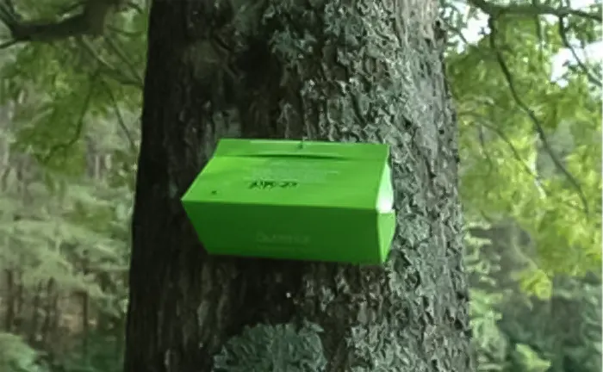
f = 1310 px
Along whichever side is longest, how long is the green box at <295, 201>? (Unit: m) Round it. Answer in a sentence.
It's about 0.2 m long.
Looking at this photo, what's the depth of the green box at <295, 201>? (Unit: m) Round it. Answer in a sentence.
I'd say 1.2 m.
